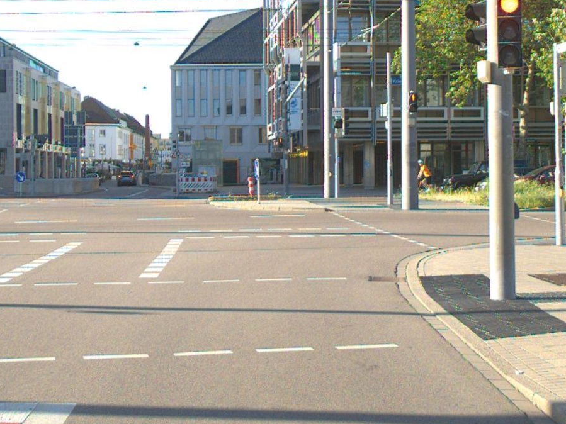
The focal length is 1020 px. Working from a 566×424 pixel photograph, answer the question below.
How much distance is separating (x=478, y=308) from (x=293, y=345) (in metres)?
2.90

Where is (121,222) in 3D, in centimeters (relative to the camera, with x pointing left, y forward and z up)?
(399, 2520, -25)

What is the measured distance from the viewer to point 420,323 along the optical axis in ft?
31.9

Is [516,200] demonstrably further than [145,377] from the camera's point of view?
Yes

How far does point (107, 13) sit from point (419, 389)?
1227 inches

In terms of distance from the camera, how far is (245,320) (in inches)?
391

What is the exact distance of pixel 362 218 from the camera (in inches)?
1010

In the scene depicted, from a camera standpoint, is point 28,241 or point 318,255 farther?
point 28,241

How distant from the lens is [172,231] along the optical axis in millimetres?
22097

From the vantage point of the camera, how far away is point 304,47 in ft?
219

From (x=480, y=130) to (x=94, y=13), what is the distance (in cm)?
3718

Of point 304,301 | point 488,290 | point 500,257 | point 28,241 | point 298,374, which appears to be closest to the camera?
point 298,374

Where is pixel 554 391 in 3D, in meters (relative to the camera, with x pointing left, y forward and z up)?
(-1.81, 6.85, -1.14)

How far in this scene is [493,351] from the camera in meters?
8.33

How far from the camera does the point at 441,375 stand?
7.42m

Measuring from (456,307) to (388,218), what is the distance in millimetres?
14622

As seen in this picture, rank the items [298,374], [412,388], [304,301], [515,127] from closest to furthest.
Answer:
[412,388]
[298,374]
[304,301]
[515,127]

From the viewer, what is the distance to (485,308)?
35.4 ft

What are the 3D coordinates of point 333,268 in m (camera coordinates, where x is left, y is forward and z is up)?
(-0.72, 14.66, -0.77)

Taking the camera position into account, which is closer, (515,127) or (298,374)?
(298,374)

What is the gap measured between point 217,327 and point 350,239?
10409mm

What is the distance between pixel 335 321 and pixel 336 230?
499 inches

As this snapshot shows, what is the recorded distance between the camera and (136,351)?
8428 mm
